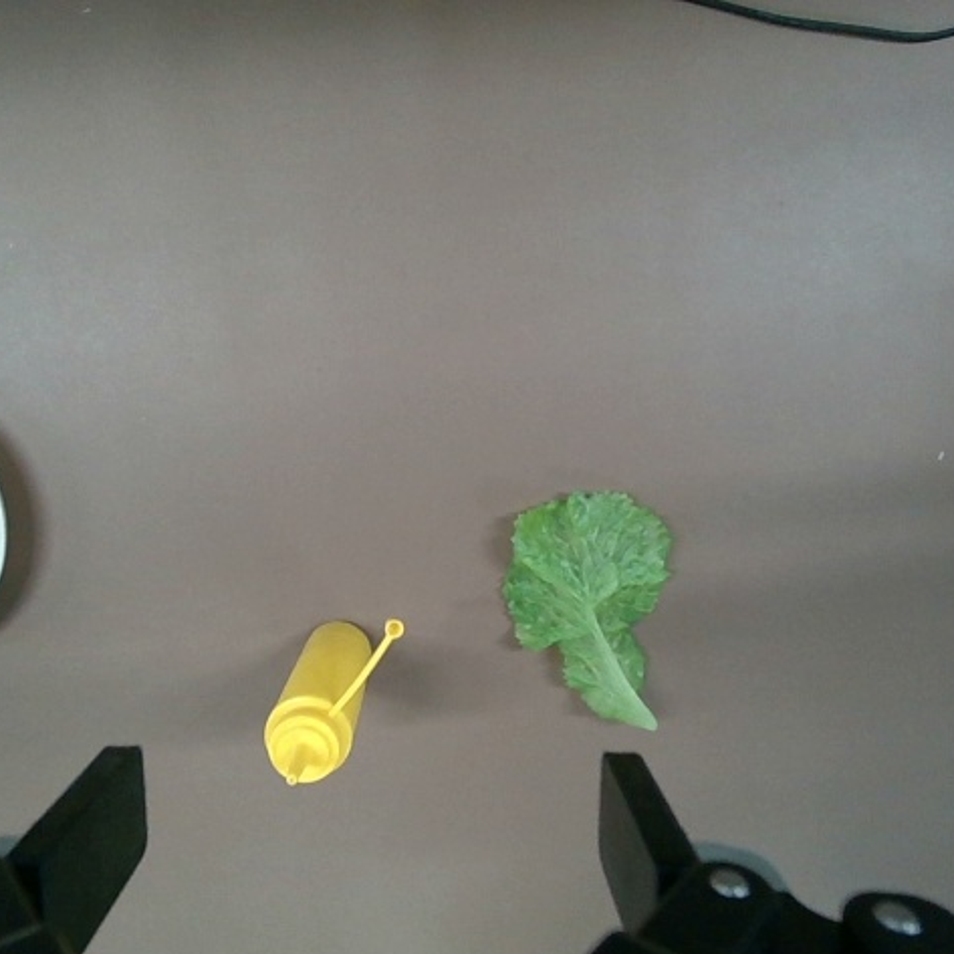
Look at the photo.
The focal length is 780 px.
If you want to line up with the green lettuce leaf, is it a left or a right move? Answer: Right.
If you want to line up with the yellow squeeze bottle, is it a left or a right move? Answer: Left.
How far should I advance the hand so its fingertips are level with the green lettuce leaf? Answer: Approximately 366 millimetres.
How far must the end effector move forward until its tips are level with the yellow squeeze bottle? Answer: Approximately 238 millimetres.
